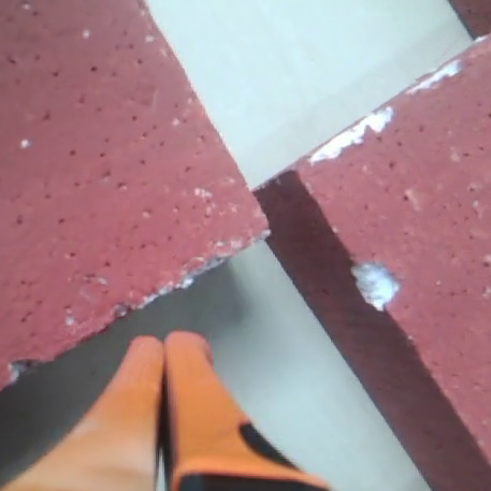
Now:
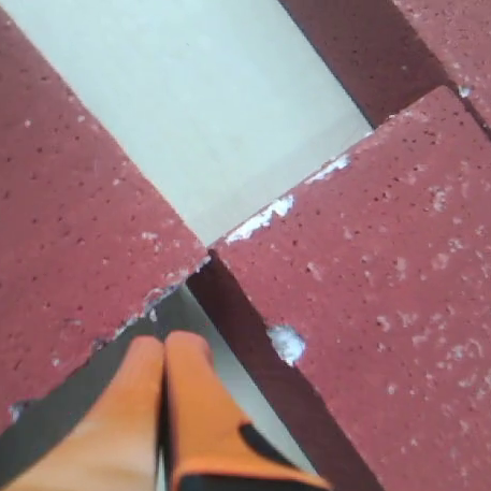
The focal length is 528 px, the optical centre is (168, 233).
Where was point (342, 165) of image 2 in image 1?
[452, 73]
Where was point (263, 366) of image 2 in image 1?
[339, 311]
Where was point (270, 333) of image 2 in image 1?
[356, 271]
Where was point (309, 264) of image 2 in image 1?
[408, 191]
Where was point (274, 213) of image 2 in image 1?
[368, 128]
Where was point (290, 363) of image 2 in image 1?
[379, 307]
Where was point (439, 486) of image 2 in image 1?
out of view
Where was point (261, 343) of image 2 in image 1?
[343, 283]
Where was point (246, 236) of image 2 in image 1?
[334, 156]
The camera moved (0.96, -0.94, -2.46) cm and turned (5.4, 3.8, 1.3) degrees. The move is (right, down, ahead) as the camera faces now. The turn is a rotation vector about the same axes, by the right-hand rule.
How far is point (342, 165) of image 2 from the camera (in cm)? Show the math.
In image 1: (452, 73)
Lens distortion: small
Corrected for the turn = (452, 73) rotated by (-5.4, -3.8, -1.3) degrees = (399, 125)
Shift in x = 399 - 342 = 57 px
Pixels from centre = 399 - 168 = 231 px
Depth = (focal length * move right - pixels from centre * move ahead) / shift = (528 * 0.96 - 231 * (-2.46)) / 57 = (506.88 - (-568.26)) / 57 = 1075.14 / 57 = 18.9 cm
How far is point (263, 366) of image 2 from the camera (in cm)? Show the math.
In image 1: (339, 311)
Lens distortion: small
Corrected for the turn = (339, 311) rotated by (-5.4, -3.8, -1.3) degrees = (306, 357)
Shift in x = 306 - 263 = 43 px
Pixels from centre = 306 - 168 = 138 px
Depth = (focal length * move right - pixels from centre * move ahead) / shift = (528 * 0.96 - 138 * (-2.46)) / 43 = (506.88 - (-339.48)) / 43 = 846.36 / 43 = 19.7 cm
